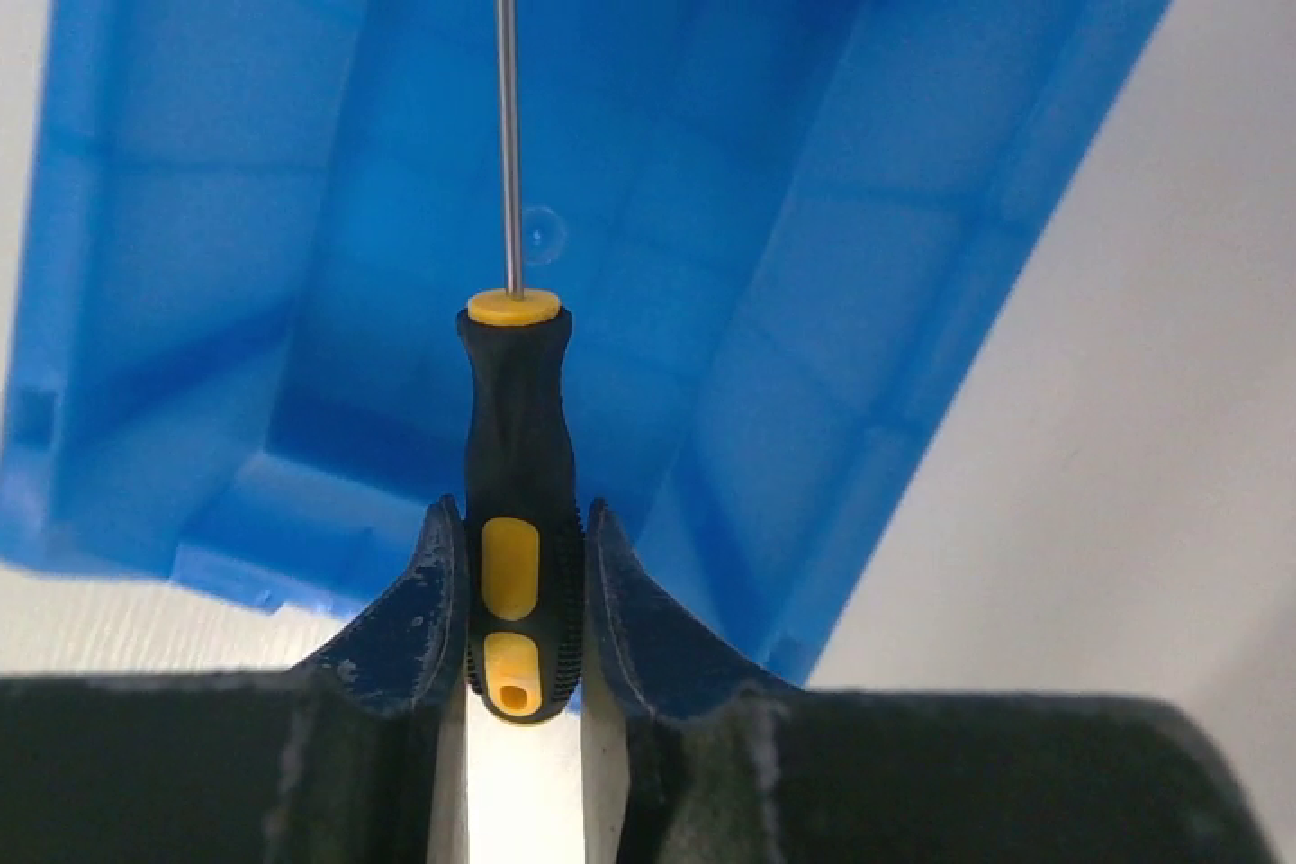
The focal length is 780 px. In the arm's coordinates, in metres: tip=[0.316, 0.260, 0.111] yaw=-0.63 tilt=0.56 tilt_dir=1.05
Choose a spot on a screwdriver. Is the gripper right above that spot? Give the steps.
Screwdriver: pixel (515, 414)
Where the gripper would land: (534, 520)
Offset right in the image ≈ -0.001 m
Offset up in the image ≈ 0.029 m
Image right, in the arm's axes = (cos(yaw), sin(yaw)) = (cos(-0.63), sin(-0.63)) = (0.808, -0.589)
Image up, in the arm's axes = (-sin(yaw), cos(yaw)) = (0.589, 0.808)
Move = offset right × image right + offset up × image up = -0.001 × (0.808, -0.589) + 0.029 × (0.589, 0.808) = (0.016, 0.024) m
Target = tip + move = (0.316, 0.260) + (0.016, 0.024) = (0.332, 0.284) m
Distance to move = √(0.016² + 0.024²) = 0.029 m
Lined up (within 0.02 m)? 0.029 ≥ 0.02, so no
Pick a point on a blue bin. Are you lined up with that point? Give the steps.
Blue bin: pixel (188, 270)
Where the gripper would land: (534, 520)
Offset right in the image ≈ -0.078 m
Offset up in the image ≈ 0.043 m
Image right, in the arm's axes = (cos(yaw), sin(yaw)) = (cos(-0.63), sin(-0.63)) = (0.808, -0.589)
Image up, in the arm's axes = (-sin(yaw), cos(yaw)) = (0.589, 0.808)
Move = offset right × image right + offset up × image up = -0.078 × (0.808, -0.589) + 0.043 × (0.589, 0.808) = (-0.038, 0.081) m
Target = tip + move = (0.316, 0.260) + (-0.038, 0.081) = (0.278, 0.341) m
Distance to move = √((-0.038)² + 0.081²) = 0.089 m
Lined up (within 0.02 m)? 0.089 ≥ 0.02, so no
